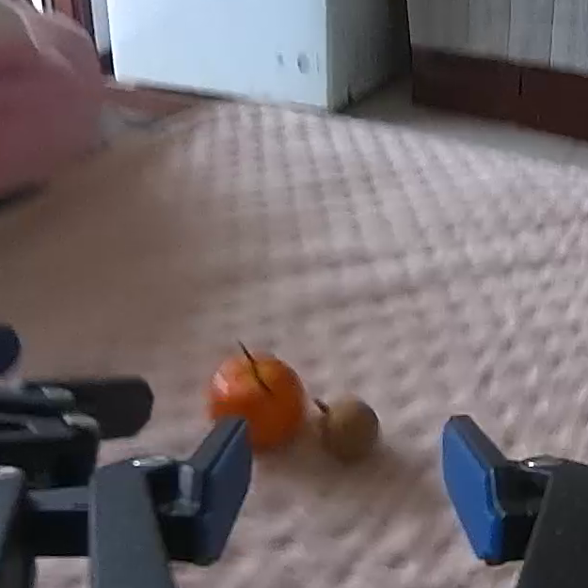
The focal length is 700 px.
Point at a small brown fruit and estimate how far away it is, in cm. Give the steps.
Position in the image: (348, 427)
Endpoints: (343, 397), (355, 461)
Span in pixels = √((355 − 343)² + (461 − 397)²) = 65 px
Physical span ≈ 2.6 cm
Depth = focal length × physical span / span in pixels = 700 × 2.6 / 65 = 28.0 cm
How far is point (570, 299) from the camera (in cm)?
37.0
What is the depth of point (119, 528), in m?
0.074
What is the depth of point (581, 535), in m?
0.073
